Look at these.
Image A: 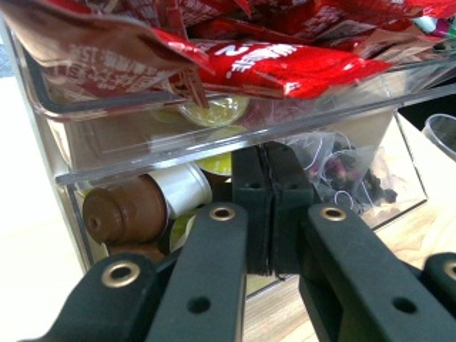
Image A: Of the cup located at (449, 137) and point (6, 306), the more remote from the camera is the cup located at (449, 137).
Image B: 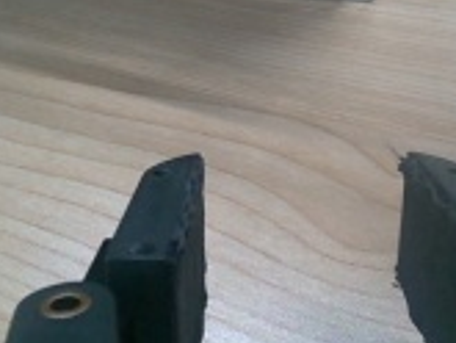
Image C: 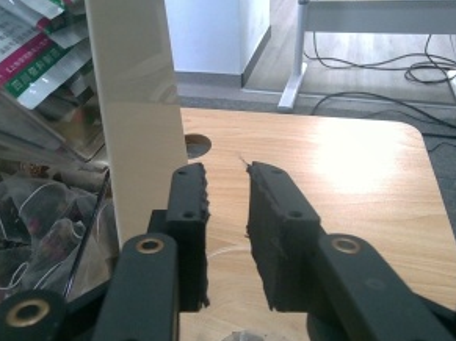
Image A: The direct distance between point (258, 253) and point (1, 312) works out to eight inches.
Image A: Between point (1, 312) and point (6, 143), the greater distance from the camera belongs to point (6, 143).
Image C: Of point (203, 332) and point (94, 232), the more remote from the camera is point (203, 332).
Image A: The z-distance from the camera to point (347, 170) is eleven inches.
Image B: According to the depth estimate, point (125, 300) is three inches from the camera.
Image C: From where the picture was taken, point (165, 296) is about two inches away.
